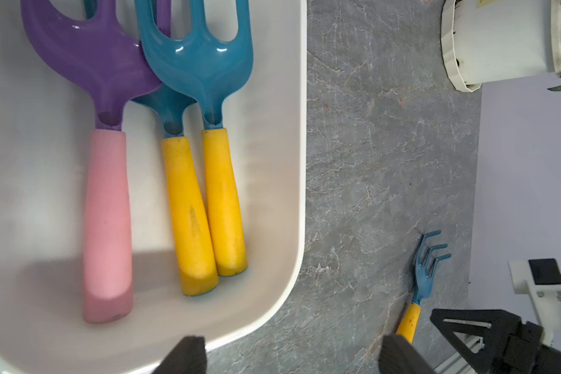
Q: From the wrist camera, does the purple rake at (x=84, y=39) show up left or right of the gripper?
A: left
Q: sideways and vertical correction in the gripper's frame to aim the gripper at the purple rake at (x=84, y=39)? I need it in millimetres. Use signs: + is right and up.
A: (-107, 86)
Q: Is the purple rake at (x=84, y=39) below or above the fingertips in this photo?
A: above
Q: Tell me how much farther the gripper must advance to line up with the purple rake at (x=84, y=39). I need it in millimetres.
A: 105
